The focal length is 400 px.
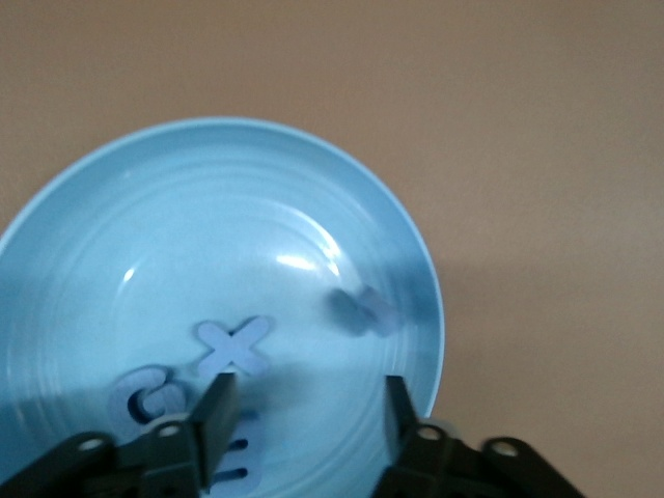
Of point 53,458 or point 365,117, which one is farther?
point 365,117

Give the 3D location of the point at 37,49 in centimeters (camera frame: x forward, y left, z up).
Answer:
(17.1, 12.8, 8.8)

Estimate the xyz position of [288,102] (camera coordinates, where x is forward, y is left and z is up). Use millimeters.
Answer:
(207, 24, 78)

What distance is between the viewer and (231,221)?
0.626ft

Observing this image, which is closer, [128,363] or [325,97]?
[128,363]

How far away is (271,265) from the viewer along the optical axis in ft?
0.648

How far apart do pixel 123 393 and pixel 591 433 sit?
0.289 meters

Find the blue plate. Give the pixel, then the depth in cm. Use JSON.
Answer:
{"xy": [208, 187], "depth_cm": 18.4}

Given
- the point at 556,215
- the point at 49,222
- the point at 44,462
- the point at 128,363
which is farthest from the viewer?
the point at 556,215

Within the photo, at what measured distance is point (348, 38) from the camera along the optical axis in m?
0.218

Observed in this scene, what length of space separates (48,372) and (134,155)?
9.5cm

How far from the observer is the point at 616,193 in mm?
281

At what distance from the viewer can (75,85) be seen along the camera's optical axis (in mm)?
176

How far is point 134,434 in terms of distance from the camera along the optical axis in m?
0.171

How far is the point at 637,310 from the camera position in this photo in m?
0.286

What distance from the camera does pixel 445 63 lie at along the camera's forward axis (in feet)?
0.780

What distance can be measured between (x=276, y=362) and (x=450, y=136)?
16.2cm

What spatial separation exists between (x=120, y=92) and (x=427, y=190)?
0.163 m
